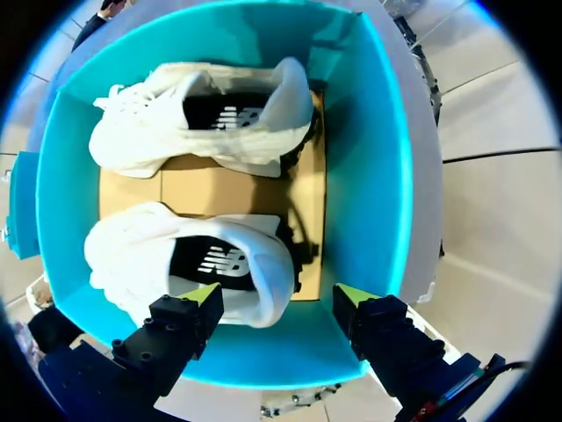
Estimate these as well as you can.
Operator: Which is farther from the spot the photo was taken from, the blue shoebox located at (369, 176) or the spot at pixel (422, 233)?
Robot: spot at pixel (422, 233)
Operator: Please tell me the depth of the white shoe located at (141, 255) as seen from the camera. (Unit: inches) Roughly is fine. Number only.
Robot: 4
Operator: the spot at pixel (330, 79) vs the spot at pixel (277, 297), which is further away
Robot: spot at pixel (330, 79)
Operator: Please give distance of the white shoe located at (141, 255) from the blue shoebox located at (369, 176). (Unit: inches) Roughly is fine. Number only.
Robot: 7
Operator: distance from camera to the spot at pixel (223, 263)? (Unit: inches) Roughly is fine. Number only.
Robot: 7
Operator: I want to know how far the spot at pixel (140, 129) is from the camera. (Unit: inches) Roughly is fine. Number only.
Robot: 4
